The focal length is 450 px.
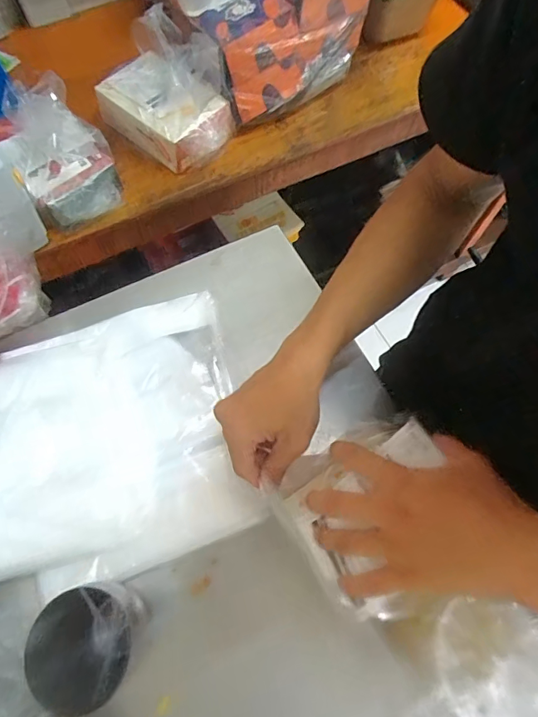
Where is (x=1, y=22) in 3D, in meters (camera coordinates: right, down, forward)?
(-0.489, -0.616, 0.740)

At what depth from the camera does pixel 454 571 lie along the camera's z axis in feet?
0.943

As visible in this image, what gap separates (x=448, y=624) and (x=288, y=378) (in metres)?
0.197

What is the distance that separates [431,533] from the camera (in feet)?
0.975

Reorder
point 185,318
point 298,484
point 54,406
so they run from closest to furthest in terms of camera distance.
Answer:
point 298,484 → point 54,406 → point 185,318

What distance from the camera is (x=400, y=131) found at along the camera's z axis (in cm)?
71.0

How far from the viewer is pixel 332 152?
685 millimetres

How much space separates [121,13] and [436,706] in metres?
1.037

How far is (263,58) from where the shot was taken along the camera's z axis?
58.1 centimetres

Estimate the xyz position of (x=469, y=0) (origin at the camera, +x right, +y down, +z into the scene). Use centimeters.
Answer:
(38.2, -68.7, 83.3)

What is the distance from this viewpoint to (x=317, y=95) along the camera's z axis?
0.683 meters

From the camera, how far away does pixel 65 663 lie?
0.306 meters

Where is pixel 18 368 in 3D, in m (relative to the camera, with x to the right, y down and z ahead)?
(-0.269, 0.010, 0.462)

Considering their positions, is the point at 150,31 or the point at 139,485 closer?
the point at 139,485

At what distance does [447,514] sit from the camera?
0.976 ft

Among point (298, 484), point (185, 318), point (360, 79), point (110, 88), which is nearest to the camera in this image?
point (298, 484)

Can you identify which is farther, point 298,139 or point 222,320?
point 298,139

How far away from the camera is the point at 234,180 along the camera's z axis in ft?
2.068

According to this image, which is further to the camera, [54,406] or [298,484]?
[54,406]

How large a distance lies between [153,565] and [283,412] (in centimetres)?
19.7

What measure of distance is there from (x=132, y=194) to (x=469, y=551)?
1.876 ft

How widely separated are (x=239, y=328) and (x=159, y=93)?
37.8 centimetres

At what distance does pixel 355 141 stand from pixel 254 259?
0.294 m
